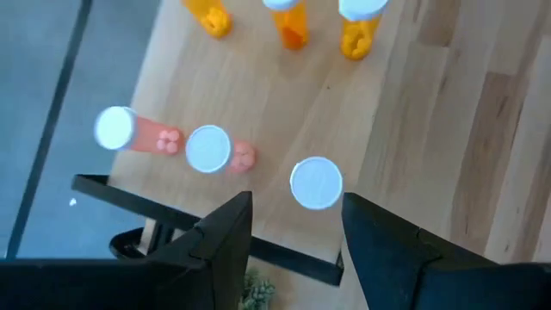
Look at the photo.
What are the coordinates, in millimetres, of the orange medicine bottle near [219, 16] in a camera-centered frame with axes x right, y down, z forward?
(-43, -105, 206)
